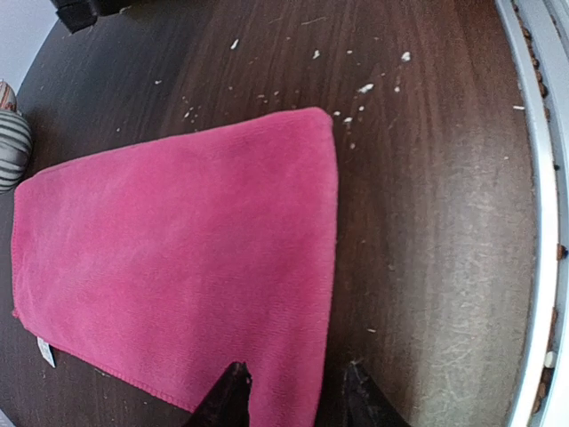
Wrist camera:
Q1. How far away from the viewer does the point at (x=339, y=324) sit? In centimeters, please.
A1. That's 12.8 centimeters.

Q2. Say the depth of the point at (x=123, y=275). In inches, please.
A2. I'd say 6.0 inches.

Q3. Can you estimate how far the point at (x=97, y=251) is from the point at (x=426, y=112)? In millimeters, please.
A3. roughly 210 millimeters

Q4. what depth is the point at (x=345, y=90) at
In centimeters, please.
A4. The point at (x=345, y=90) sits about 15.0 centimeters away.

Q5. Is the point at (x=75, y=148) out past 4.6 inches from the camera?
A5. yes

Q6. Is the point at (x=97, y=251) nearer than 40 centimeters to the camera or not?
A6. yes

